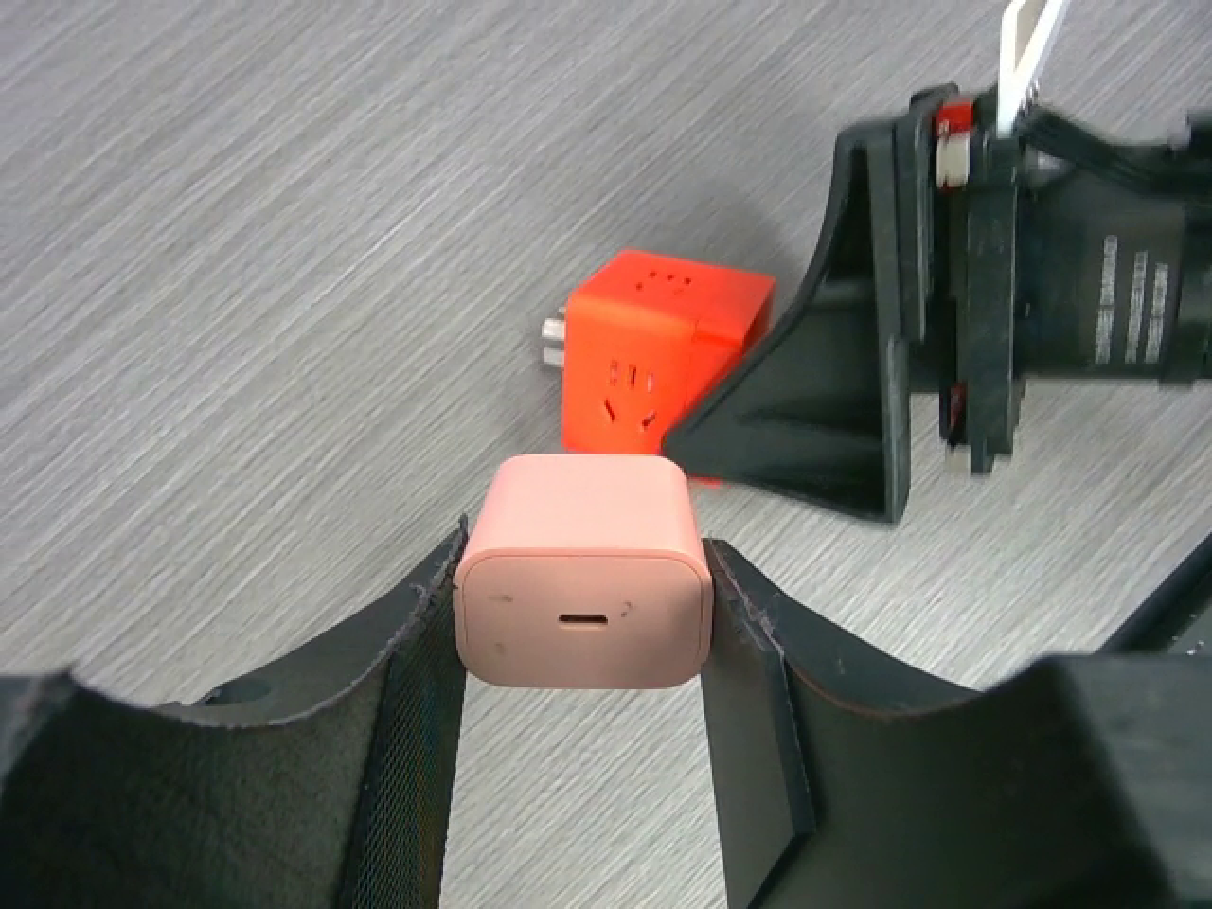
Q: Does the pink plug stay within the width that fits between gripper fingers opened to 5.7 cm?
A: Yes.
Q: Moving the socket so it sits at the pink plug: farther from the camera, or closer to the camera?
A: Closer.
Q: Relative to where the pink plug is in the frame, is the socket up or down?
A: Up.
